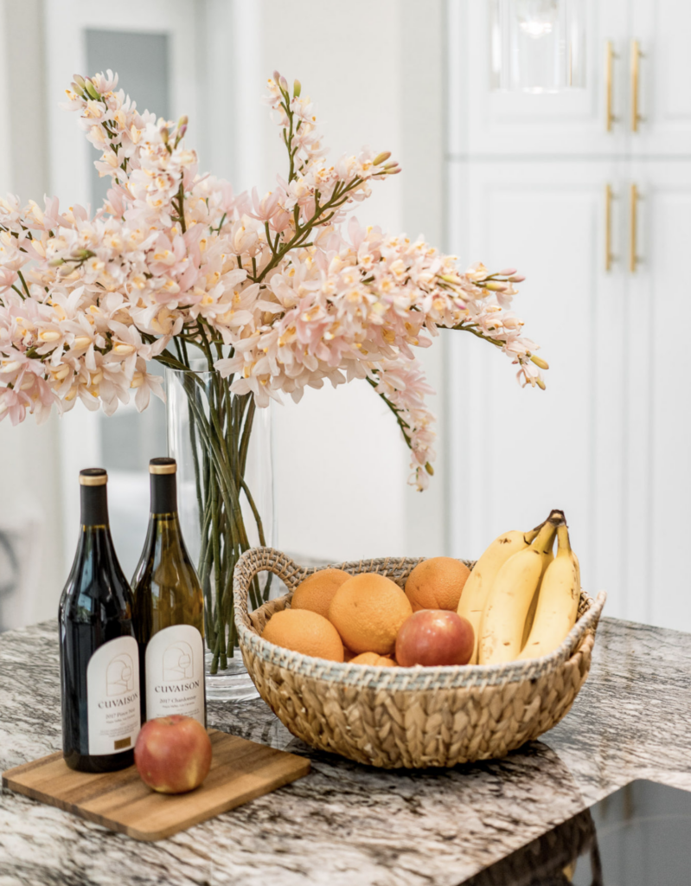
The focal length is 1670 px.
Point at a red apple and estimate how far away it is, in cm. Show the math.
Position in the image: (173, 754)
Endpoints: (171, 792), (175, 714)
Size in pixels = √((175 − 171)² + (792 − 714)²) = 78 px
Actual size ≈ 7.6 cm
Depth = focal length × actual size / size in pixels = 1670 × 7.6 / 78 = 162.7 cm
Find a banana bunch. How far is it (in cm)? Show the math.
Position in the image: (521, 593)
Endpoints: (488, 663), (562, 514)
Size in pixels = √((562 − 488)² + (663 − 514)²) = 166 px
Actual size ≈ 17.4 cm
Depth = focal length × actual size / size in pixels = 1670 × 17.4 / 166 = 175.0 cm
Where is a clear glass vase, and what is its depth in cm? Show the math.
Position in the image: (221, 504)
Endpoints: (214, 371), (234, 698)
Size in pixels = √((234 − 214)² + (698 − 371)²) = 328 px
Actual size ≈ 36.8 cm
Depth = focal length × actual size / size in pixels = 1670 × 36.8 / 328 = 187.4 cm
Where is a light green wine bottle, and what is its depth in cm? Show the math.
Position in the image: (169, 610)
Endpoints: (161, 458), (175, 713)
Size in pixels = √((175 − 161)² + (713 − 458)²) = 255 px
Actual size ≈ 25.9 cm
Depth = focal length × actual size / size in pixels = 1670 × 25.9 / 255 = 169.6 cm
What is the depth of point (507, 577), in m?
1.75
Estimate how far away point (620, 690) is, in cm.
192.3
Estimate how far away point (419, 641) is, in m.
1.65
